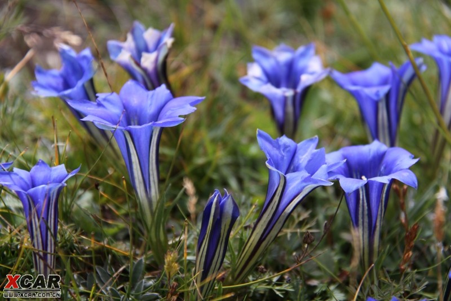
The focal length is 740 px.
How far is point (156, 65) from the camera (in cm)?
30.5
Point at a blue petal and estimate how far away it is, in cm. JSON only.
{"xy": [101, 109], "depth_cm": 26.4}
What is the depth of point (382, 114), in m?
0.31
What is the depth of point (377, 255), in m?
0.28
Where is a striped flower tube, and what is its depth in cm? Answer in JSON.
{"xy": [283, 191], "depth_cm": 26.1}
